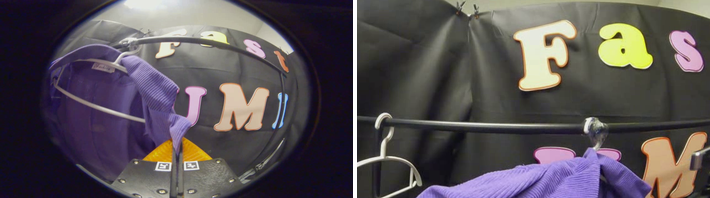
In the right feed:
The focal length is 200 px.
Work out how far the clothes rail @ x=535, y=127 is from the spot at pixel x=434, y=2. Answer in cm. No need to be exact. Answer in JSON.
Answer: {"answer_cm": 78}
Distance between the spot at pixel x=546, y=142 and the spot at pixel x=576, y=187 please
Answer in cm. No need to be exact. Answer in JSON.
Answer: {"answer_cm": 53}
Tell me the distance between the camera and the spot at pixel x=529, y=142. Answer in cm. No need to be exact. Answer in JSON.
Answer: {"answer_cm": 71}
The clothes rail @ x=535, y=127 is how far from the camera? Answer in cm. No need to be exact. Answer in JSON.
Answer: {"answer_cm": 29}
